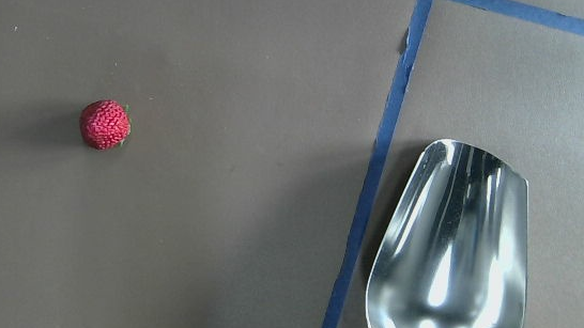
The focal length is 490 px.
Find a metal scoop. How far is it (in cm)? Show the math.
Pixel: (447, 283)
Endpoints: (376, 256), (525, 259)
Span in pixels = √((525 − 376)² + (259 − 256)²) = 149 px
Actual span ≈ 9.4 cm
Distance from the camera = focal length × actual span ÷ span in pixels = 490 × 9.4 ÷ 149 = 30.9 cm
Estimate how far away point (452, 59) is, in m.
0.321
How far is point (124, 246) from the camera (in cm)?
33.5
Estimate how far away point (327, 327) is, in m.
0.336
